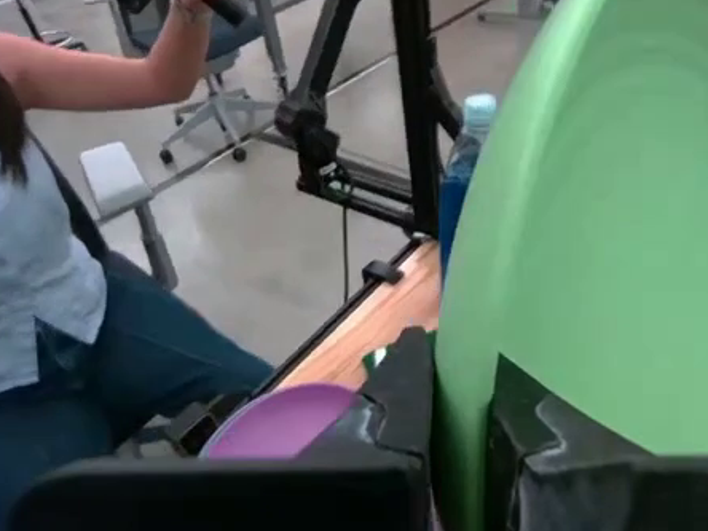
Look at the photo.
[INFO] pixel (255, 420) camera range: 509 mm
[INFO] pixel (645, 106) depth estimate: 134 mm
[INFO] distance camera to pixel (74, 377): 822 mm
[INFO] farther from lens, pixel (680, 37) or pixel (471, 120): pixel (471, 120)
